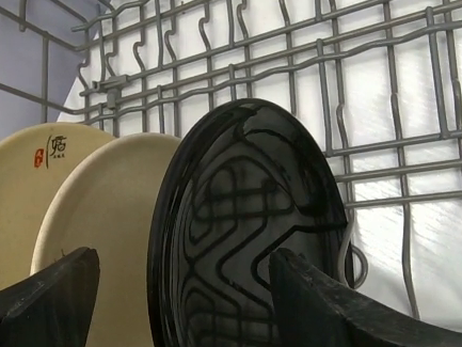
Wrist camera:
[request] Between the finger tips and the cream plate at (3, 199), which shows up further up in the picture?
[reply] In the picture, the cream plate at (3, 199) appears further up.
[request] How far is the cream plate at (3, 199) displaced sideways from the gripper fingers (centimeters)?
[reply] 9 cm left or so.
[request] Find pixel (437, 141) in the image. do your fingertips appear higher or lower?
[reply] In the image, the fingertips appear lower than pixel (437, 141).
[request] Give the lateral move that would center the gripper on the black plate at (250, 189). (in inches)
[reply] About 1 in right, I think.
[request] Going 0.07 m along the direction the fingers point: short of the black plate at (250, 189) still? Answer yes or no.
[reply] no
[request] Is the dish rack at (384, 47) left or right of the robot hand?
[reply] right
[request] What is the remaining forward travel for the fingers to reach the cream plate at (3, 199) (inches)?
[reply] Close to 2 in.
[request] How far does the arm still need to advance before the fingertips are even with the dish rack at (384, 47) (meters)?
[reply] The dish rack at (384, 47) is 0.14 m ahead.
